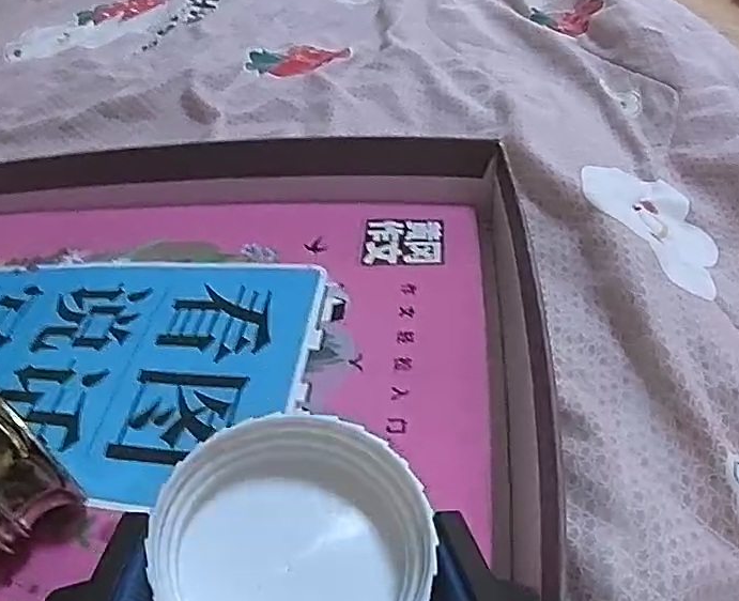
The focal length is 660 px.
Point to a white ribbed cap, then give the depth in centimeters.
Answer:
(291, 551), 10.8 centimeters

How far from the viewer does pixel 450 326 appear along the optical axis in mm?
217

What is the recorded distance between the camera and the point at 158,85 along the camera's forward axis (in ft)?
1.332

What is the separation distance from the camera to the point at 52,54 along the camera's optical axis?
506 millimetres

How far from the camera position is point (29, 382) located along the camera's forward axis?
202 millimetres

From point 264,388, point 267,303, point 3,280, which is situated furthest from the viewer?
point 3,280

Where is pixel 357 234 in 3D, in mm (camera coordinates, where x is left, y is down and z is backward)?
(5, -26, -265)

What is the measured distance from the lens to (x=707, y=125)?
0.330 m

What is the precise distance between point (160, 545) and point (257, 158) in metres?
0.207

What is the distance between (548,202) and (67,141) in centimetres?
28.3

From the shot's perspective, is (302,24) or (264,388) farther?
(302,24)

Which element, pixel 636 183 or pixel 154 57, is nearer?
pixel 636 183

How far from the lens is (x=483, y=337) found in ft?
0.692

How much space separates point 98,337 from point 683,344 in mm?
204

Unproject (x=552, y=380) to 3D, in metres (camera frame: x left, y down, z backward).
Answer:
(-0.044, 0.019, -0.154)

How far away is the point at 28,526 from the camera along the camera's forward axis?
14.4cm

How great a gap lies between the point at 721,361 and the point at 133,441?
19.4cm

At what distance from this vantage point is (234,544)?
108mm
